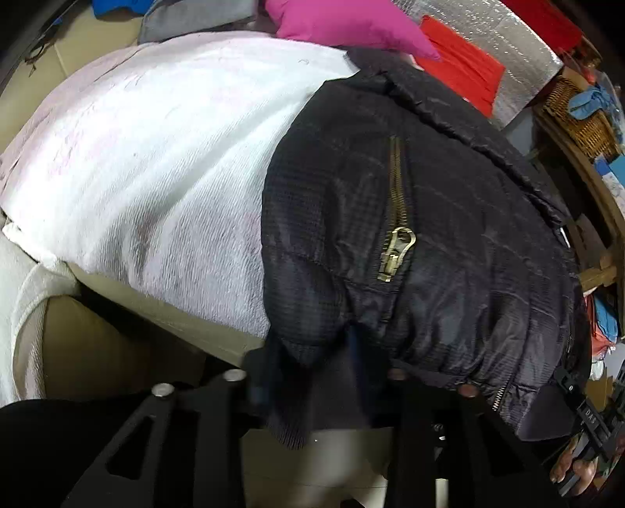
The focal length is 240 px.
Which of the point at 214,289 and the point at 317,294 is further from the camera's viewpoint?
the point at 214,289

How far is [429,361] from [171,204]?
0.182 meters

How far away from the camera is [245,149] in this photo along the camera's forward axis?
0.149 metres

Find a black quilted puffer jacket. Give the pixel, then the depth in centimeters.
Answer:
[410,242], 12.5 centimeters

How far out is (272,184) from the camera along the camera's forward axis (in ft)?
0.379

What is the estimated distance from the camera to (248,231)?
5.25 inches

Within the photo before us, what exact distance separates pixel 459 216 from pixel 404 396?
141 mm

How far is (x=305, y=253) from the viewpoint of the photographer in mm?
108

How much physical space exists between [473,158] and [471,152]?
1.2 centimetres

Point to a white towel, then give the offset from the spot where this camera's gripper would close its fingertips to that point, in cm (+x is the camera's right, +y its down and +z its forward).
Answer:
(156, 167), offset (-10.7, -10.3, -0.2)

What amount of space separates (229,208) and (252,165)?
3.6cm

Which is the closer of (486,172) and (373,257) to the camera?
(373,257)

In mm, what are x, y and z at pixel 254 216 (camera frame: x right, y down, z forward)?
(-34, -30, 137)

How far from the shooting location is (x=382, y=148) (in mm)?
154

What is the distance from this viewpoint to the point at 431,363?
0.408 ft

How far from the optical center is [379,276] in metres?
0.117

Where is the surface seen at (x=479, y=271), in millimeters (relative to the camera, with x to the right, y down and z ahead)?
(114, 3, 136)

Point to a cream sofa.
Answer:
(102, 344)

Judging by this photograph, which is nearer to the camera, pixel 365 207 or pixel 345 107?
pixel 365 207

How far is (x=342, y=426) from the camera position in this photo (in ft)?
0.322
